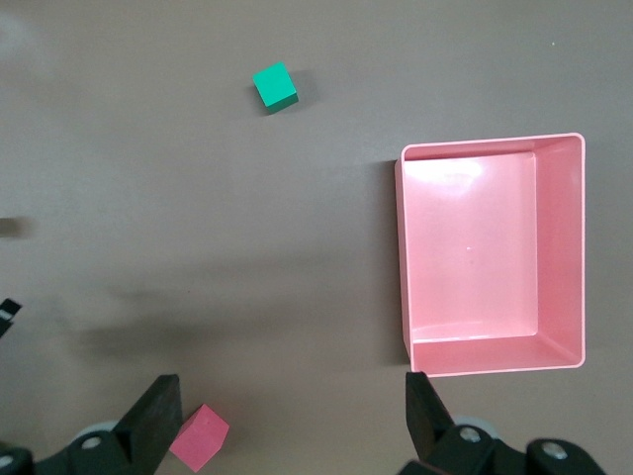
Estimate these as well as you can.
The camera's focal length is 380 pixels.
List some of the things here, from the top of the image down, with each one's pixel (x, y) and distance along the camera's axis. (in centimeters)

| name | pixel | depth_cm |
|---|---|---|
| green cube | [274, 84] | 54.8 |
| pink plastic bin | [492, 233] | 61.1 |

